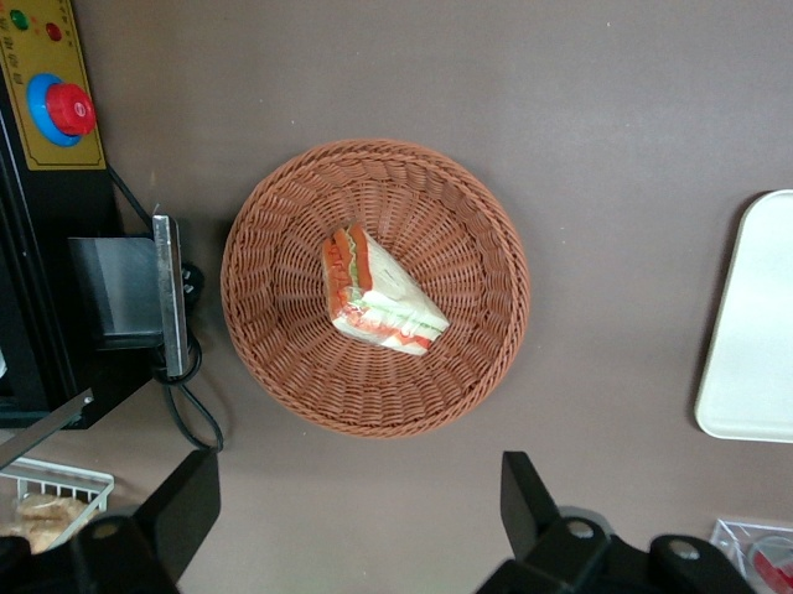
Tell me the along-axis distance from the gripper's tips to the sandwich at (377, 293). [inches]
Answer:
Estimated 8.8 inches.
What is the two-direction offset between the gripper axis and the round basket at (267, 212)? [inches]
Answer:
Shift 4.4 inches to the left and 3.5 inches up.
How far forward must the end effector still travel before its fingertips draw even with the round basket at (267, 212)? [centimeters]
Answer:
The round basket at (267, 212) is 31.1 centimeters ahead.
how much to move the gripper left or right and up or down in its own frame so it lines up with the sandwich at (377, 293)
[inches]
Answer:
Aligning the claw with the sandwich at (377, 293) in the gripper frame takes 0.2 inches to the left and 0.9 inches up.
